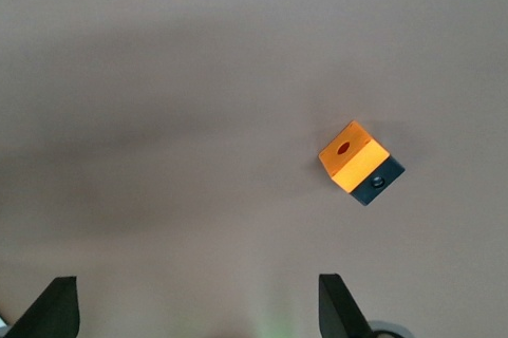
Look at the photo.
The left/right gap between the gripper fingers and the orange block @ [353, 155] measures 17.5 centimeters right.
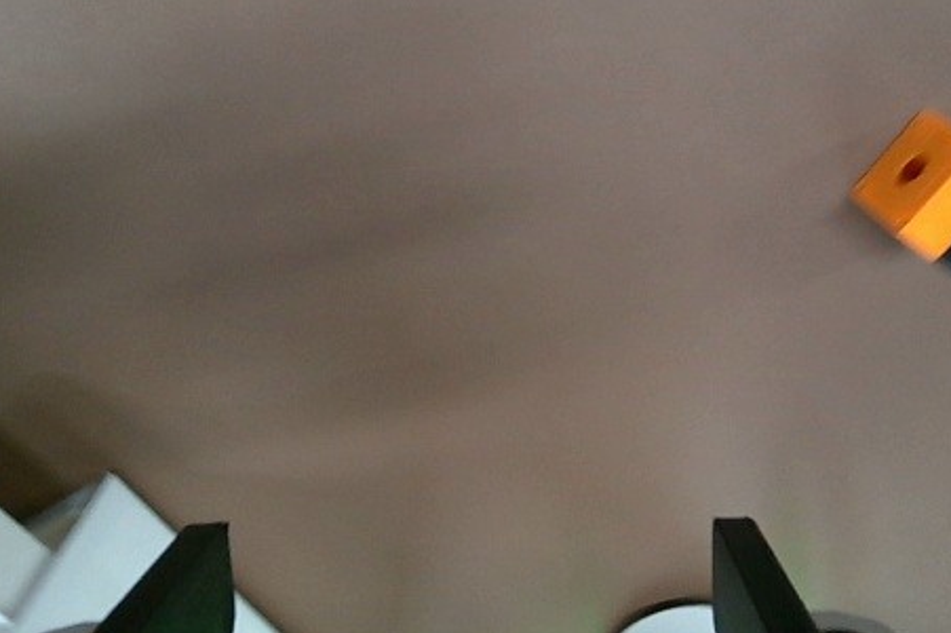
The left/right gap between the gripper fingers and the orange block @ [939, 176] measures 26.6 centimeters right.
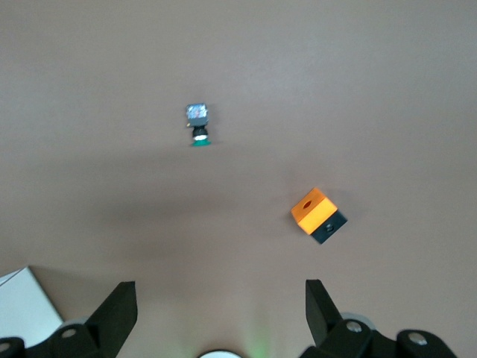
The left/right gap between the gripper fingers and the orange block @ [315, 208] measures 15.4 centimeters right.
